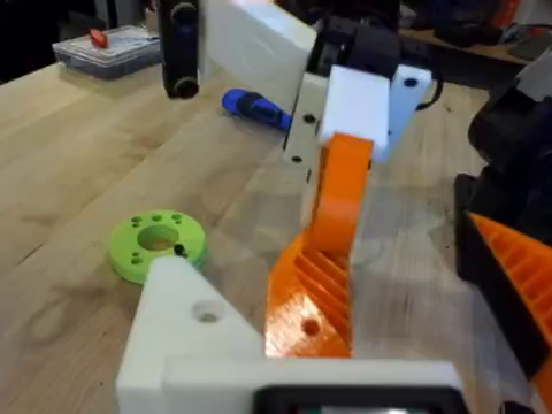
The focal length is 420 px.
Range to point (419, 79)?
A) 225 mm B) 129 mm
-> A)
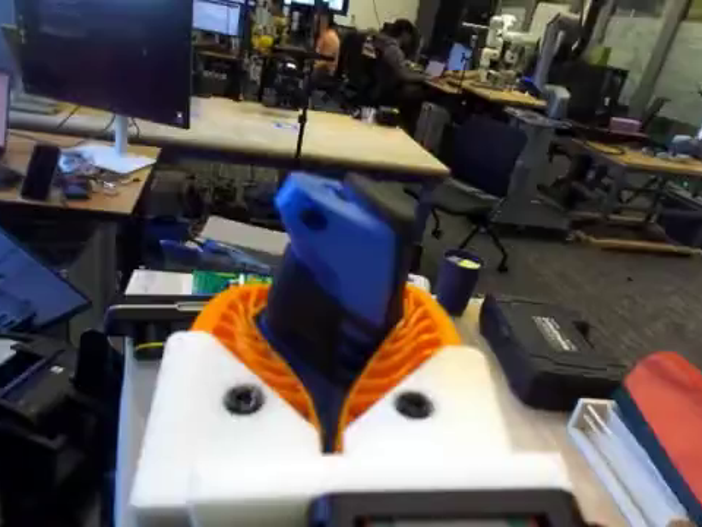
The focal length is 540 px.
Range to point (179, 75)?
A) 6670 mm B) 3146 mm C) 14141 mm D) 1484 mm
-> D)
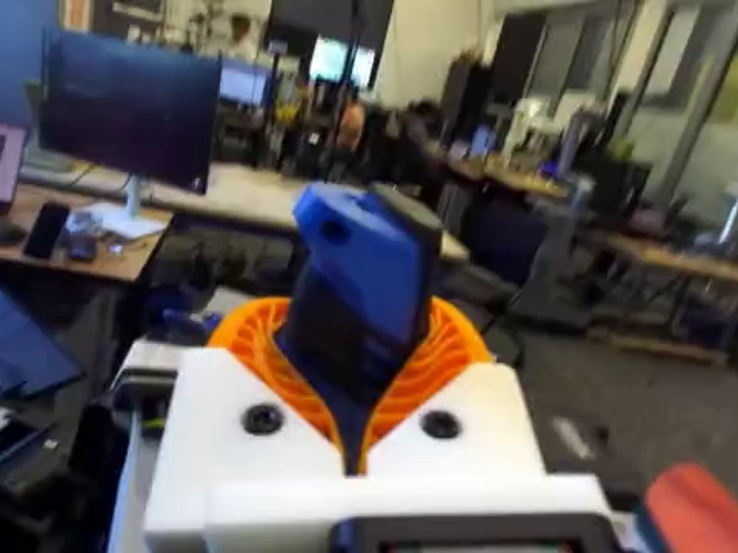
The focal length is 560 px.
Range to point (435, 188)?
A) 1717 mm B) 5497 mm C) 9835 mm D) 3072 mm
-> B)
